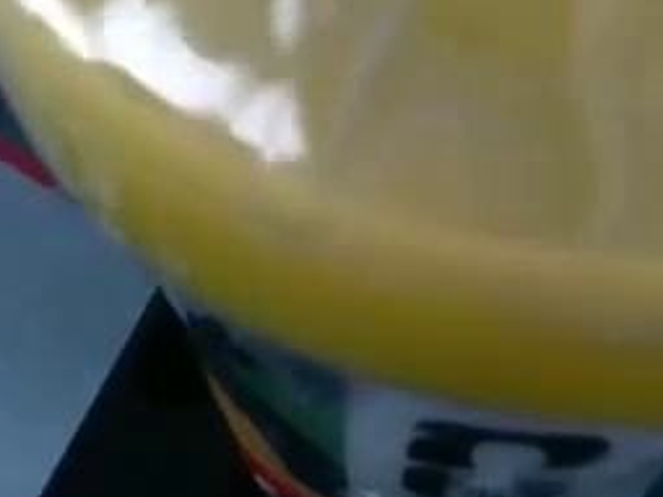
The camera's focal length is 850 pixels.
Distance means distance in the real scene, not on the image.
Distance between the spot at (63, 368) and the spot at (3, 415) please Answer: 0.11 m
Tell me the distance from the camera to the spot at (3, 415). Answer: 1.31 m
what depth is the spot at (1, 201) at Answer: 1.42 m
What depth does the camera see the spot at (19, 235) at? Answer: 1.39 m
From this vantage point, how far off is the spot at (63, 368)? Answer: 1.31 m
